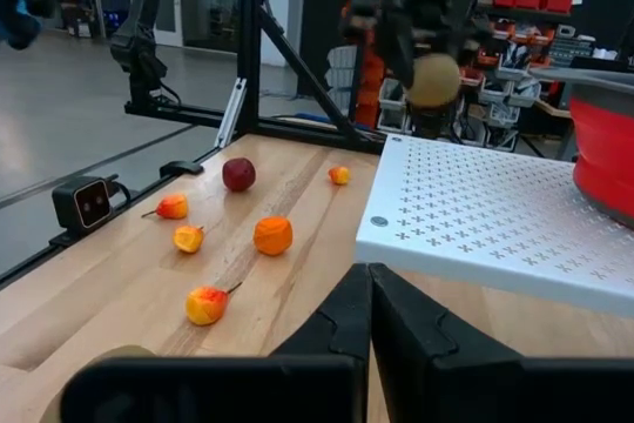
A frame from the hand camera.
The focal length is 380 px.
Query: How far must I push the gripper forward so the fingertips line up with the red apple seen at (240, 175)? I need it in mm.
Result: 415 mm or so.
Query: The red apple seen at (240, 175) sideways from the fingers: how far? I need it in mm.
Result: 136 mm left.
